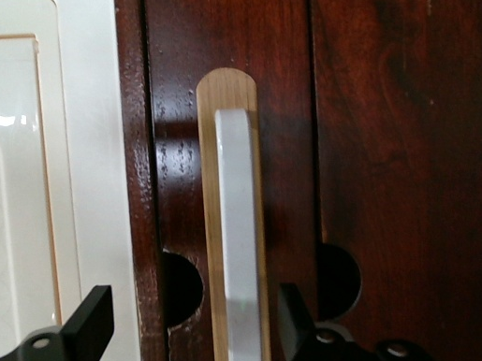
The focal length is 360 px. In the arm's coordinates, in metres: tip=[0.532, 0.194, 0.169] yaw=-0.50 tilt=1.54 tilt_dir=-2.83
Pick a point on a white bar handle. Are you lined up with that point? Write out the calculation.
White bar handle: pixel (240, 241)
Spot straight below the gripper: (264, 274)
Gap right in the image ~ -0.007 m
Gap up in the image ~ 0.023 m
Image right, in the arm's axes = (cos(yaw), sin(yaw)) = (cos(-0.50), sin(-0.50)) = (0.878, -0.479)
Image up, in the arm's axes = (-sin(yaw), cos(yaw)) = (0.479, 0.878)
Move = gap right * image right + gap up * image up = -0.007 * (0.878, -0.479) + 0.023 * (0.479, 0.878) = (0.005, 0.024) m
Target = tip + move = (0.532, 0.194) + (0.005, 0.024) = (0.537, 0.218) m
Distance to move = sqrt(0.005**2 + 0.024**2) = 0.025 m
Lined up (within 0.02 m)? 0.025 >= 0.02, so no
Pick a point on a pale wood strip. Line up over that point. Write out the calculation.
Pale wood strip: pixel (230, 91)
Spot straight below the gripper: (264, 274)
Gap right in the image ~ -0.073 m
Gap up in the image ~ 0.042 m
Image right, in the arm's axes = (cos(yaw), sin(yaw)) = (cos(-0.50), sin(-0.50)) = (0.878, -0.479)
Image up, in the arm's axes = (-sin(yaw), cos(yaw)) = (0.479, 0.878)
Move = gap right * image right + gap up * image up = -0.073 * (0.878, -0.479) + 0.042 * (0.479, 0.878) = (-0.044, 0.072) m
Target = tip + move = (0.532, 0.194) + (-0.044, 0.072) = (0.488, 0.266) m
Distance to move = sqrt((-0.044)**2 + 0.072**2) = 0.084 m
Already lined up (within 0.02 m)? 0.084 >= 0.02, so no
